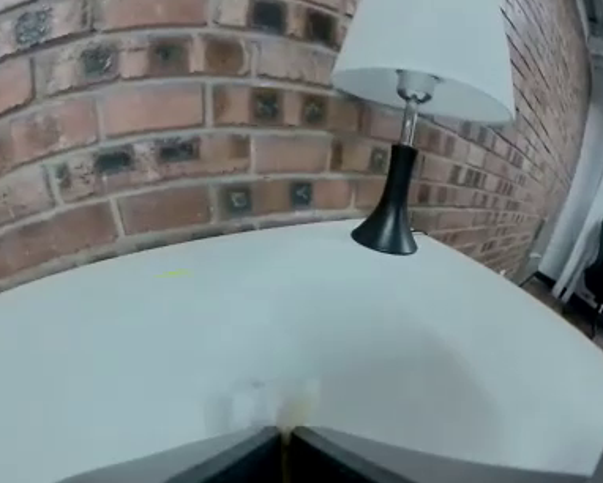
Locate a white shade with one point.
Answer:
[419,38]

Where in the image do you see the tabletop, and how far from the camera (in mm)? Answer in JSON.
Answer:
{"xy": [79, 368], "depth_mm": 107}

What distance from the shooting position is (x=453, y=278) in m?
0.273

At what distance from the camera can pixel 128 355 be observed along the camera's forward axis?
126 mm

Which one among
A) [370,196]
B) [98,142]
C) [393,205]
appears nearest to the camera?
[98,142]

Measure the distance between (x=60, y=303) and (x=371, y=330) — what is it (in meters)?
0.296

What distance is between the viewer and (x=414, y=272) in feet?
0.903

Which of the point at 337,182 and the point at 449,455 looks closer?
the point at 449,455

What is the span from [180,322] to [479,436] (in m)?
0.219

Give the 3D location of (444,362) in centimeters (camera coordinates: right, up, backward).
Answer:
(10.7, -8.1, -14.7)

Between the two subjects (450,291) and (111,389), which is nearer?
(111,389)

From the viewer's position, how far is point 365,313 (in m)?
0.193

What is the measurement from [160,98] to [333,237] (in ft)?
0.912

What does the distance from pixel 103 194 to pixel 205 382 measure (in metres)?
0.255

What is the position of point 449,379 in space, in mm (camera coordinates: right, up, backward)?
(104, -87, -132)

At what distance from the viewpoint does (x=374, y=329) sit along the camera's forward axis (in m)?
0.175

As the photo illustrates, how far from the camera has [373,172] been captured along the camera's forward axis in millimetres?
435

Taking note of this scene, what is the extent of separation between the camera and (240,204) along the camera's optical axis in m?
0.333

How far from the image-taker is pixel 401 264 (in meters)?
0.292
